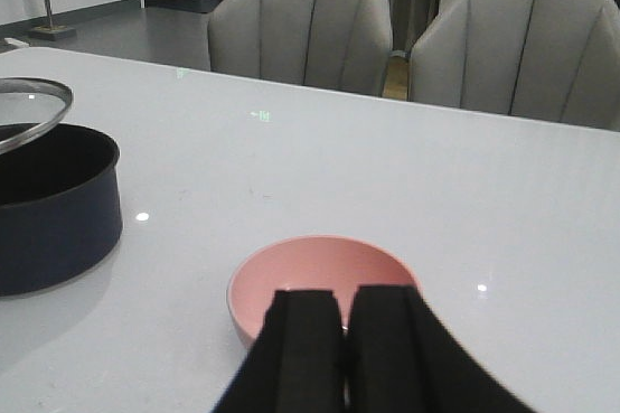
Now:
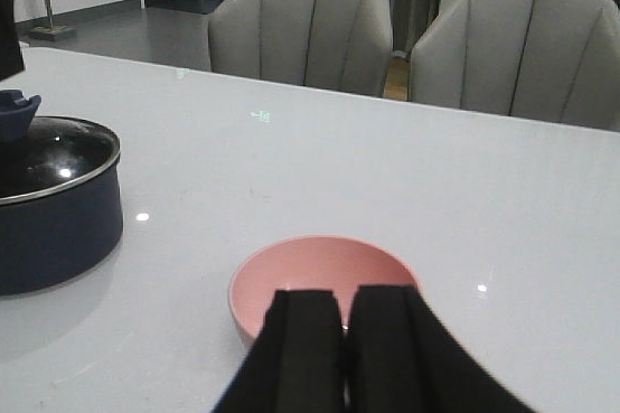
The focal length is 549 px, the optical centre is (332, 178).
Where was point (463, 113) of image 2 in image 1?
[463, 113]
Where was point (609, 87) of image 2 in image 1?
[609, 87]
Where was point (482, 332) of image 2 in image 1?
[482, 333]
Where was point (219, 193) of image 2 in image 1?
[219, 193]
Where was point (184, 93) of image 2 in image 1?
[183, 93]
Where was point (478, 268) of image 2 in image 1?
[478, 268]
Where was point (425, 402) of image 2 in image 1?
on the gripper
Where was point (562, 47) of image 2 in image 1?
[562, 46]
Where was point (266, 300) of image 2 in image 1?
[266, 300]
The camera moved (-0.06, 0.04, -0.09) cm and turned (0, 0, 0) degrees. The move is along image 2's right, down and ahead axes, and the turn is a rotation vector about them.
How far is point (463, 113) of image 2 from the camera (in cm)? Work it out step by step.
In image 1: (463, 113)
Lens distortion: small
Corrected for the turn = (463, 113) rotated by (0, 0, 0) degrees = (463, 113)
Parallax in x = 463 - 463 = 0 px, too small to triangulate
Depth by eye ~ 90.7 cm
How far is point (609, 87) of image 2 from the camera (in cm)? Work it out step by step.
In image 1: (609, 87)
Lens distortion: small
Corrected for the turn = (609, 87) rotated by (0, 0, 0) degrees = (609, 87)
Parallax in x = 609 - 609 = 0 px, too small to triangulate
Depth by eye ~ 114.8 cm
